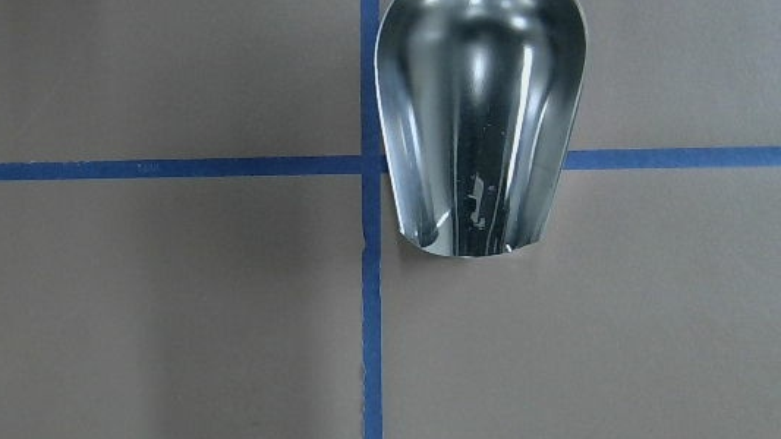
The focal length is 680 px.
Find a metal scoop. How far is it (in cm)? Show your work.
Pixel: (481, 101)
Edge pixels: (374, 57), (585, 57)
Size in the image = 585 - 374 = 211 px
True size ~ 9.6 cm
Distance = focal length * true size / size in the image = 680 * 9.6 / 211 = 30.9 cm
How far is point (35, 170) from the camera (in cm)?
38.1
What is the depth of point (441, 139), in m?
0.329
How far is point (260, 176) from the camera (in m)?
0.367
